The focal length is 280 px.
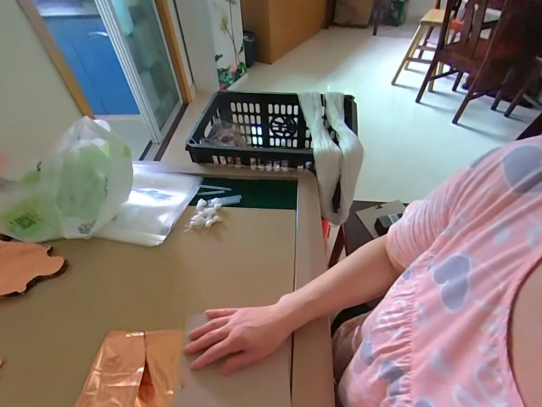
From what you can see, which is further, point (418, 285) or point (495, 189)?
point (418, 285)

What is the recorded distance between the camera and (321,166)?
28.05 inches

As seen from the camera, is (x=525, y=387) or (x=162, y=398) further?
(x=162, y=398)

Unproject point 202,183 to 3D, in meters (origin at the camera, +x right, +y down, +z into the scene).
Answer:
(-0.168, -0.049, 0.701)

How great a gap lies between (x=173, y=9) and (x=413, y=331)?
2.883 m

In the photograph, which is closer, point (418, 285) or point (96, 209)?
point (418, 285)

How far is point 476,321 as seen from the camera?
8.80 inches

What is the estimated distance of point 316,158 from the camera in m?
0.697

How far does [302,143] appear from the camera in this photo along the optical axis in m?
1.030

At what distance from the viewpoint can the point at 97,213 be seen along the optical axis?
0.630 metres

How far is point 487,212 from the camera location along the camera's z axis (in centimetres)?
24.9

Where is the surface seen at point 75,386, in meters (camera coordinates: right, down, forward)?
(-0.294, 0.274, 0.427)

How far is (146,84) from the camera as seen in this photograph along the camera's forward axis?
7.252ft

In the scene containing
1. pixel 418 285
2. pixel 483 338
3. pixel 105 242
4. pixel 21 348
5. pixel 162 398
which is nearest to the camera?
pixel 483 338

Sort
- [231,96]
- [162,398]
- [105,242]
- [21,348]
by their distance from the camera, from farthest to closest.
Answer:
[231,96] > [105,242] > [21,348] > [162,398]

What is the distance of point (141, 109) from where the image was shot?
215.5 centimetres

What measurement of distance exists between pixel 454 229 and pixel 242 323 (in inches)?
12.10

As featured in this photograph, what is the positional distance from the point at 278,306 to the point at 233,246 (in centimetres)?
19.9

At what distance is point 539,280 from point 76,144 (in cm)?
80.2

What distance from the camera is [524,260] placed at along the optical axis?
206mm

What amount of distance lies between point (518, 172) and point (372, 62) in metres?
2.622

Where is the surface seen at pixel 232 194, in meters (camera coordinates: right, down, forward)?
(-0.093, -0.021, 0.676)

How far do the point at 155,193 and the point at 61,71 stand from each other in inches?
38.88
